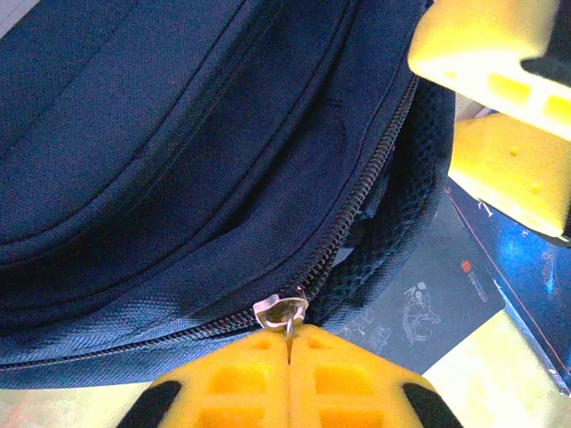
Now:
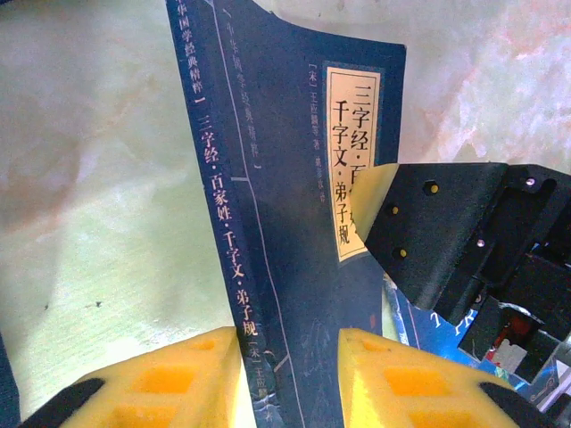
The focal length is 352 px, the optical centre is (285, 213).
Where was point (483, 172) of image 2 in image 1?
moved
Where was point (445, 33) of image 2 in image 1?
out of view
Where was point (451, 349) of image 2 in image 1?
[517, 235]
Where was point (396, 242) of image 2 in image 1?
moved
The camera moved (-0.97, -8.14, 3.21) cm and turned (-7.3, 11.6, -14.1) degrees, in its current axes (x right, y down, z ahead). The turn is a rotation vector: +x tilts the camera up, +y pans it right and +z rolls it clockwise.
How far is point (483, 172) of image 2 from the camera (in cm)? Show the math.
In image 1: it moved, so can't triangulate
Estimated depth ~ 11.7 cm
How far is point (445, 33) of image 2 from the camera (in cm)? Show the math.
In image 1: out of view, so can't triangulate
Estimated depth ~ 20.7 cm
